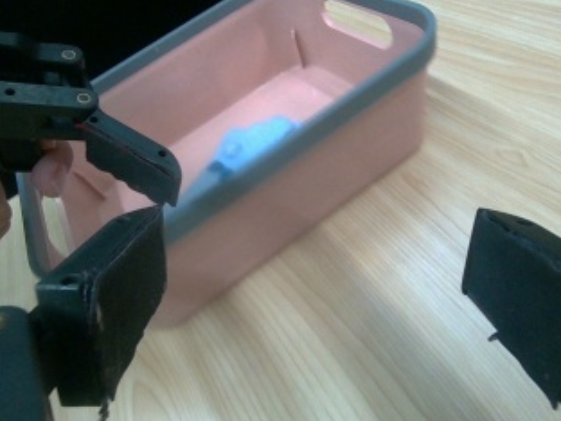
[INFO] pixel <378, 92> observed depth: 213 mm.
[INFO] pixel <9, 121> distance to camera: 136 mm.
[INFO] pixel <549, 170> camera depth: 244 mm.
